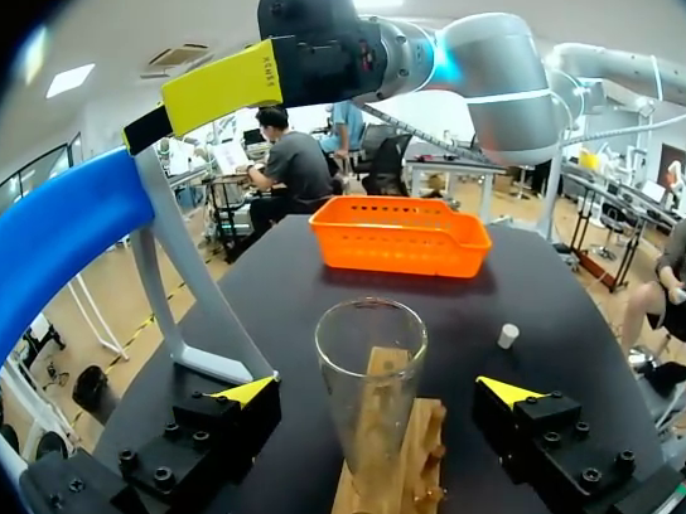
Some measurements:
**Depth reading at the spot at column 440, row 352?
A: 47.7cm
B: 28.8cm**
B

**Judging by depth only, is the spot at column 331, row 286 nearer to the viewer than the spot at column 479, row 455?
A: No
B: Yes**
A

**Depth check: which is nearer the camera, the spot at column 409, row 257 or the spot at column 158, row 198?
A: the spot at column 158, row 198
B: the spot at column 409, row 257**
A

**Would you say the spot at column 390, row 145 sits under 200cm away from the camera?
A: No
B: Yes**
B

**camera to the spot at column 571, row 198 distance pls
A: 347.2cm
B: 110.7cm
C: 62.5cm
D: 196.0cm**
A

